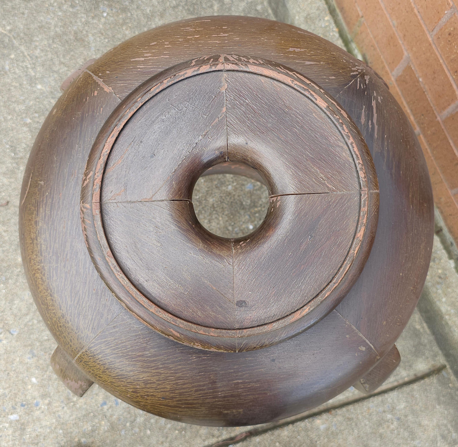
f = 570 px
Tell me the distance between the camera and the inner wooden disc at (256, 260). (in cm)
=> 49.6 centimetres
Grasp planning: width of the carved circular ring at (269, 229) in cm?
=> 25.5 centimetres
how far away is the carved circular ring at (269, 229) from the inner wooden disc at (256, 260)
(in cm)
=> 3.0 centimetres
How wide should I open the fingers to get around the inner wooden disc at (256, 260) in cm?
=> 24.8 centimetres
